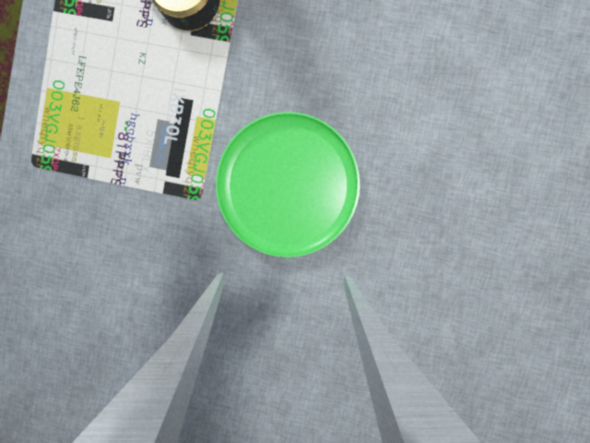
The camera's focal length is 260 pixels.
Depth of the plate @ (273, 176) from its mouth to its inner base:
1.2 centimetres
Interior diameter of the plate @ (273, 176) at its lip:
18.6 centimetres
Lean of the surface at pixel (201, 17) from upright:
0°
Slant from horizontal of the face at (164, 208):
0°
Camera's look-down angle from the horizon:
86°
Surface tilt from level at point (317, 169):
0°
